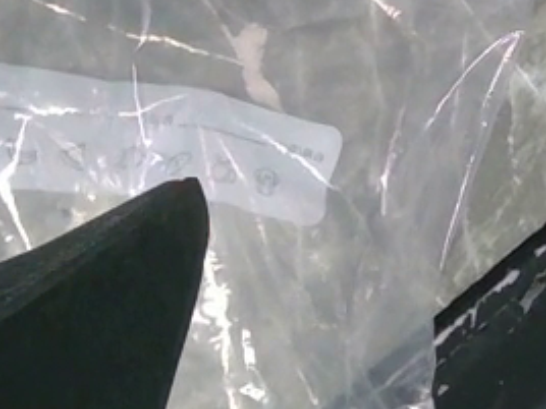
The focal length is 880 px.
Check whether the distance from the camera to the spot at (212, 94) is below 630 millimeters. Yes.
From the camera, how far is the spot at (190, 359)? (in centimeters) Around 32.6 centimeters.
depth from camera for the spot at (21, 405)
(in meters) The depth is 0.101 meters.
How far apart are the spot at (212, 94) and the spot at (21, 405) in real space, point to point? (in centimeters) It's about 21.4 centimeters.
